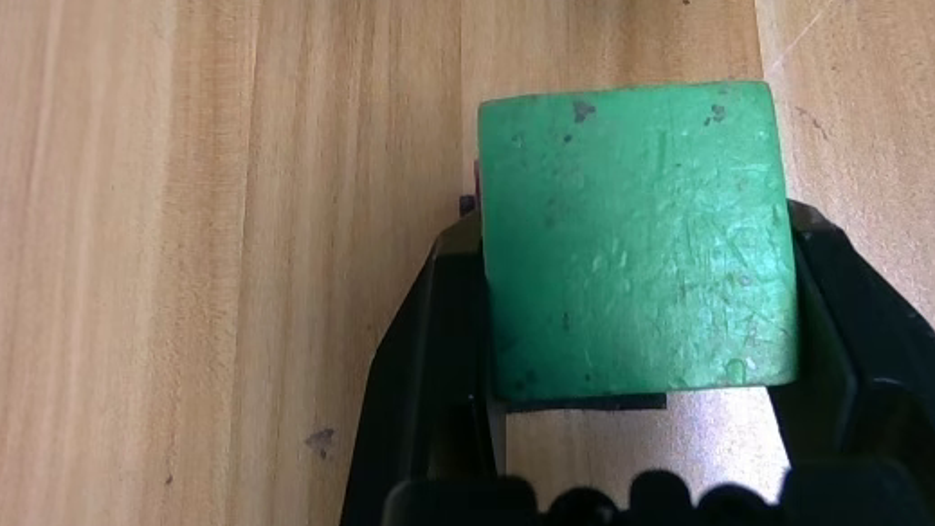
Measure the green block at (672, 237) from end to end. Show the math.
Physical size ≈ 4.2 cm
Opposite edges: (486, 252), (787, 229)
Size in the image = sqrt((787 - 486)^2 + (252 - 229)^2) = 302 px
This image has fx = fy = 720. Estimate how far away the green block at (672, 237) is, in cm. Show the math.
Distance from the camera = focal length * physical size / size in the image = 720 * 4.2 / 302 = 10.0 cm
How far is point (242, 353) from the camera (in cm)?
18.3
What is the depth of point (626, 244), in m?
0.101
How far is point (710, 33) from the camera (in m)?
0.197
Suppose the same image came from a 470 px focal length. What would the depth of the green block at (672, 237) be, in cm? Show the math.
Distance from the camera = focal length * physical size / size in the image = 470 * 4.2 / 302 = 6.5 cm
